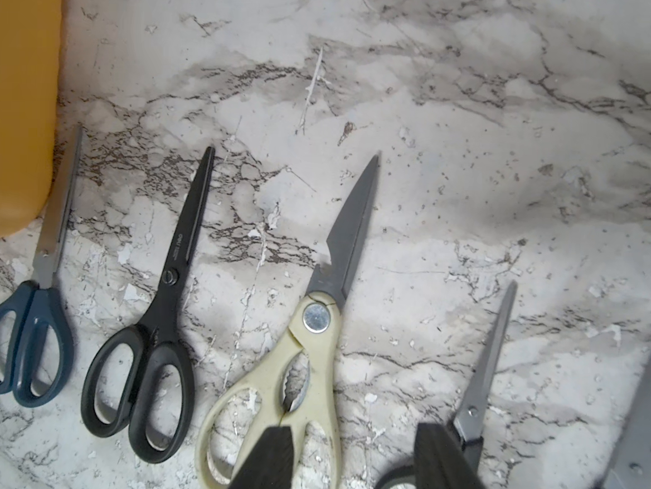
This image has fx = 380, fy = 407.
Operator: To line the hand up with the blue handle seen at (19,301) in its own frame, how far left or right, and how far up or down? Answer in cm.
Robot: Left 20.9 cm; down 5.3 cm.
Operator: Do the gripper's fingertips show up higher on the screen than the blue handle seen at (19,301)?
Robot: No.
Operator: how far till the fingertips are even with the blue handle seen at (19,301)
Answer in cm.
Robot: Approximately 13.3 cm.
